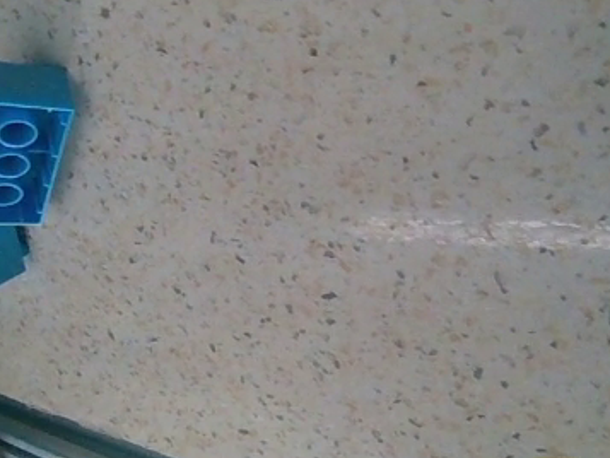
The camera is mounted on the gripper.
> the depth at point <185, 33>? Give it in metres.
~0.191m
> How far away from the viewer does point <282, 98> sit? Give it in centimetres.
~18.1cm
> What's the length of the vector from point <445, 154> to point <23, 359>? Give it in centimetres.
~27.4cm
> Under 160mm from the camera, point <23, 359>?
No
